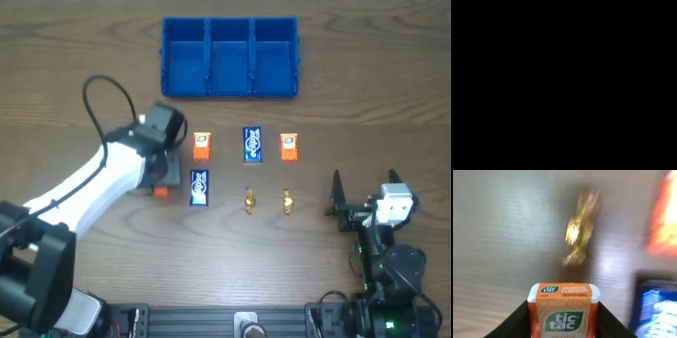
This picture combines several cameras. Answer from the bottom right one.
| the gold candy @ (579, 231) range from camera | 119mm. |
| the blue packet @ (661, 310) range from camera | 111mm. |
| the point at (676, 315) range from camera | 110mm. |
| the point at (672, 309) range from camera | 110mm. |
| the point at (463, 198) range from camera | 114mm. |
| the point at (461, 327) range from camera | 143mm. |
